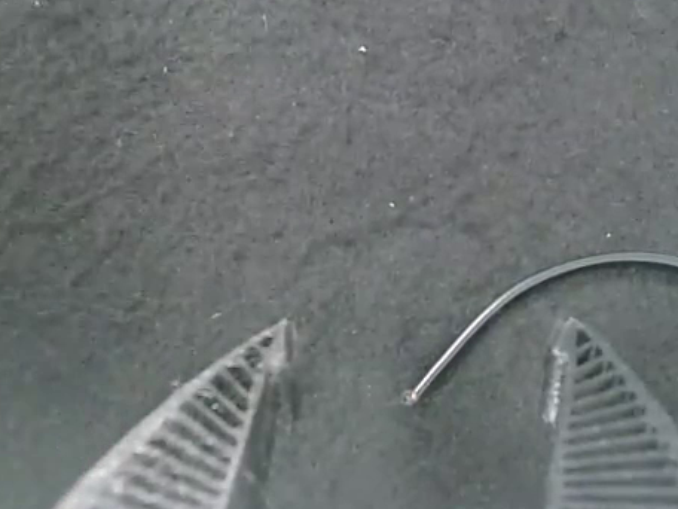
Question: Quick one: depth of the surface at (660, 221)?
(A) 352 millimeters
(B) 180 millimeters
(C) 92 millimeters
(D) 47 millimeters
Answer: B

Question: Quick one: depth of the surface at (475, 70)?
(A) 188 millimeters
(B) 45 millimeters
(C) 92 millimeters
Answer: A

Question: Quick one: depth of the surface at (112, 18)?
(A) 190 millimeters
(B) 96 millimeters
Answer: A

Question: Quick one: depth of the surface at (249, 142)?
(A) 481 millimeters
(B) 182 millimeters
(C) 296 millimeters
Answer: B

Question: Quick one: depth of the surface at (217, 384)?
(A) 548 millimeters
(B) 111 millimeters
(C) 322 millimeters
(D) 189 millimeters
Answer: B

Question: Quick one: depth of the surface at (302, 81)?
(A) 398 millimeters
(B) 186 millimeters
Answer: B

